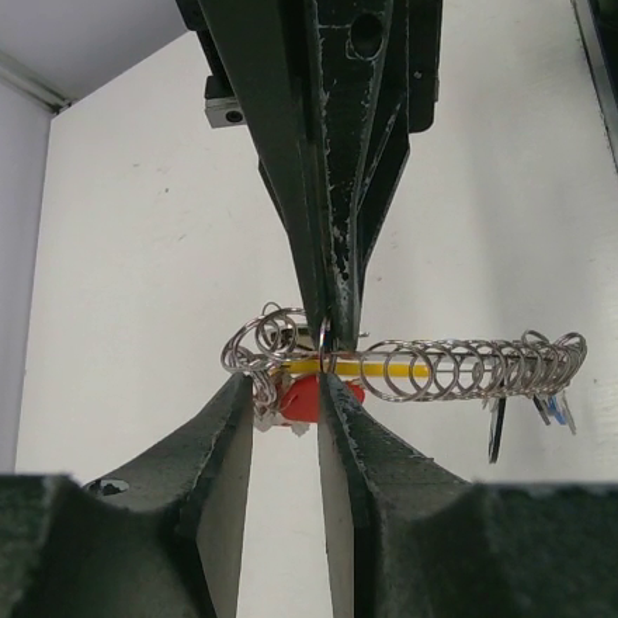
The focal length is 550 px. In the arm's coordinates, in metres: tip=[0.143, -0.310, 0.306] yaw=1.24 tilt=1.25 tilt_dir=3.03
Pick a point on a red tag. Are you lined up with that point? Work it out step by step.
Red tag: pixel (301, 399)
Where the gripper would land, going straight down: (521, 452)
Error right in the picture ~ -0.013 m
Error up in the picture ~ 0.001 m
Picture right, in the arm's axes = (cos(yaw), sin(yaw)) = (cos(1.24), sin(1.24)) = (0.325, 0.946)
Picture up, in the arm's axes = (-sin(yaw), cos(yaw)) = (-0.946, 0.325)
Move = error right * picture right + error up * picture up = -0.013 * (0.325, 0.946) + 0.001 * (-0.946, 0.325) = (-0.005, -0.012) m
New position = tip + move = (0.143, -0.310) + (-0.005, -0.012) = (0.138, -0.322) m
Distance to move = sqrt((-0.005)**2 + (-0.012)**2) = 0.013 m
Lined up (within 0.02 m)? 0.013 < 0.02, so yes
